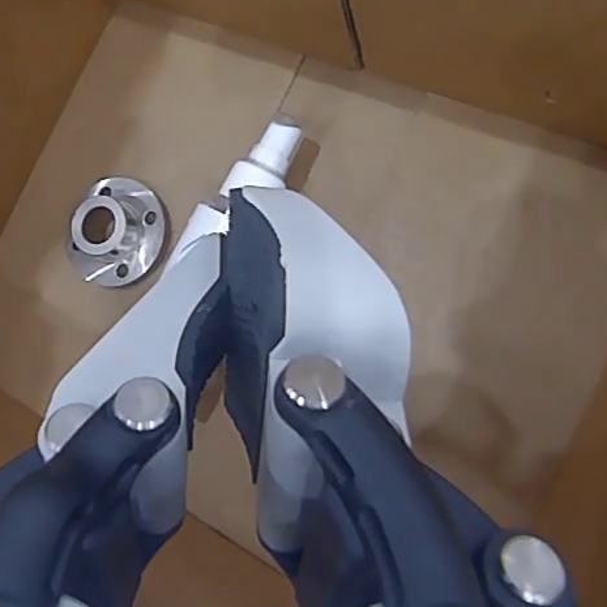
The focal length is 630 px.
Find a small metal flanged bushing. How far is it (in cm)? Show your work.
Pixel: (118, 231)
Opposite edges: (110, 287), (125, 178)
Span in pixels = √((125 - 110)² + (287 - 178)²) = 110 px
True span ≈ 5.4 cm
Depth = focal length · true span / span in pixels = 630 · 5.4 / 110 = 30.9 cm
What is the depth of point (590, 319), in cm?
24.5
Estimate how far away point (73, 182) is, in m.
0.33
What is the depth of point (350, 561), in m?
0.08
